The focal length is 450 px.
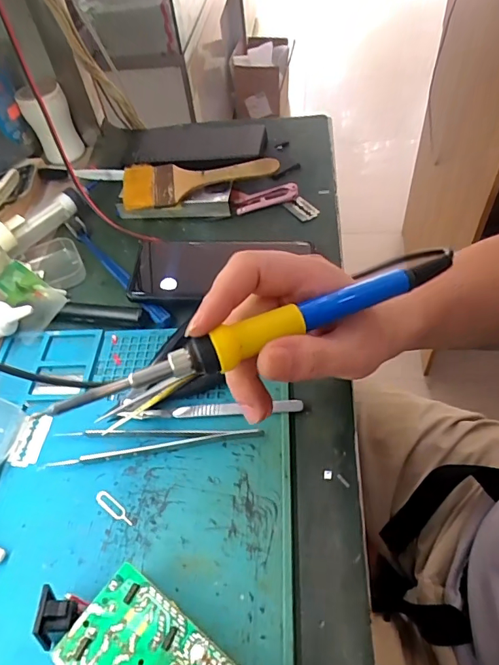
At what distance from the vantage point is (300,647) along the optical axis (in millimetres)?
247

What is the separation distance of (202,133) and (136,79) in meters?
0.740

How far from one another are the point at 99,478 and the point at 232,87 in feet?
7.172

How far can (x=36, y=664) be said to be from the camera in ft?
0.819

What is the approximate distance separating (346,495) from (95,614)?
0.161 metres

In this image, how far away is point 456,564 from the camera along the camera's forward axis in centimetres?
43.0

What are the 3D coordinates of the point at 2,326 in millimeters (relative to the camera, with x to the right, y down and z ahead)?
(-208, -5, 380)

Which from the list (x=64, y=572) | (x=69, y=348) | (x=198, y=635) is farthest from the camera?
(x=69, y=348)

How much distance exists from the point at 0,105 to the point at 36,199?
10.5cm

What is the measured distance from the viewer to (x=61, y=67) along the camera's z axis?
529 mm

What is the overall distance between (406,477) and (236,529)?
1.046 feet

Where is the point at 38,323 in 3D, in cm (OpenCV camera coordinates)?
(-18.8, -0.8, 40.2)

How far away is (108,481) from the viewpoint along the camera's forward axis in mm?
313

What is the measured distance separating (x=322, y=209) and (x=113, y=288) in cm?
22.3

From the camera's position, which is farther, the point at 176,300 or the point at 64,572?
the point at 176,300

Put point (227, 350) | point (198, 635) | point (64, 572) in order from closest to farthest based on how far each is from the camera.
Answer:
1. point (227, 350)
2. point (198, 635)
3. point (64, 572)

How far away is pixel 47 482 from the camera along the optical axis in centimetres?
31.6

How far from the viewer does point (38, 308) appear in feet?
1.336

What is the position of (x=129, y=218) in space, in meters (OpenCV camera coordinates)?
(-0.131, -0.124, 0.495)

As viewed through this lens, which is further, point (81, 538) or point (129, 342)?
point (129, 342)

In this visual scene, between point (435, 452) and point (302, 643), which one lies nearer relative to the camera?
point (302, 643)

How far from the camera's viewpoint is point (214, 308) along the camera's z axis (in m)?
0.209

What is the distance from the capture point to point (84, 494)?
0.310 meters
